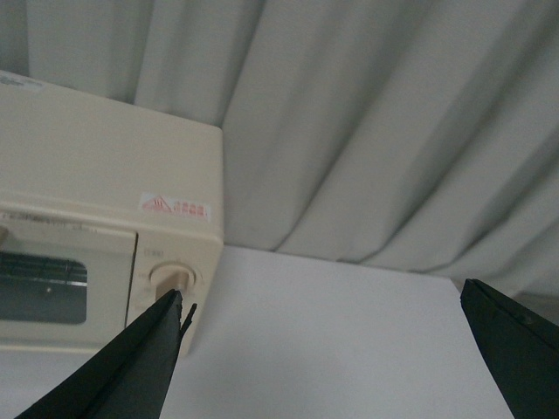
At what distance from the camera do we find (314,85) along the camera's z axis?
1.277 feet

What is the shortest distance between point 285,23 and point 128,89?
7.07 inches

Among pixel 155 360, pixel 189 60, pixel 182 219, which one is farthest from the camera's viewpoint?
pixel 189 60

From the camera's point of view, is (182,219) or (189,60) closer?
(182,219)

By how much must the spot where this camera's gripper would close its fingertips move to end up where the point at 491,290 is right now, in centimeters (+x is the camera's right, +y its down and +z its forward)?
(4.7, -0.3, -1.0)

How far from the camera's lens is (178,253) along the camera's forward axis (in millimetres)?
264

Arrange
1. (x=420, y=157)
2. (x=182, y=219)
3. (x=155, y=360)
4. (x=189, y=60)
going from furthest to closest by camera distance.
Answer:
(x=420, y=157) → (x=189, y=60) → (x=182, y=219) → (x=155, y=360)

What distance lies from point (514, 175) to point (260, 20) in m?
0.39

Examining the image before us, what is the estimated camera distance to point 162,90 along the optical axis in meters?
0.37

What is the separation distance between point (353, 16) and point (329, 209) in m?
0.25

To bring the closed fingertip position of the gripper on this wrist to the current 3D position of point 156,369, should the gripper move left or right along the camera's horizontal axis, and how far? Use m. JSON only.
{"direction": "left", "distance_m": 0.037}

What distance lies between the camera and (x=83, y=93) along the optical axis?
349 mm

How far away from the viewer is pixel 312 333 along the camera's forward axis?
48.7cm

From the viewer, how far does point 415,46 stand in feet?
1.18

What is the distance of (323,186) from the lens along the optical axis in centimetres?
47.7

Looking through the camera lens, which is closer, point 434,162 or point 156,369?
point 156,369

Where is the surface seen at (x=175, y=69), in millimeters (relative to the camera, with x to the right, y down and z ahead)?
(-108, -150, 359)

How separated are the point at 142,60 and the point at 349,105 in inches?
9.25

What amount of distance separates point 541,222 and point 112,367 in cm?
62.7

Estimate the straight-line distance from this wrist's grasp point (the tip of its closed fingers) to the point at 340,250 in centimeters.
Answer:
48.5

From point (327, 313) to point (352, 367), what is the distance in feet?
0.27

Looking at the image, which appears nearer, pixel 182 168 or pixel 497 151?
pixel 182 168

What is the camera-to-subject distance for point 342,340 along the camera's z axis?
497 millimetres

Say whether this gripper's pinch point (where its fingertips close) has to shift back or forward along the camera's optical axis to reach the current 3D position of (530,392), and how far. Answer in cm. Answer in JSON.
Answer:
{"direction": "back", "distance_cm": 2.3}

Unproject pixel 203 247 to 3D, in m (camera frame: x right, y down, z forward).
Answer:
(-0.057, 0.026, 0.264)

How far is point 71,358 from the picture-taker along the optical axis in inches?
13.69

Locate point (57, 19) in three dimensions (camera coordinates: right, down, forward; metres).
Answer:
(-0.203, -0.177, 0.314)
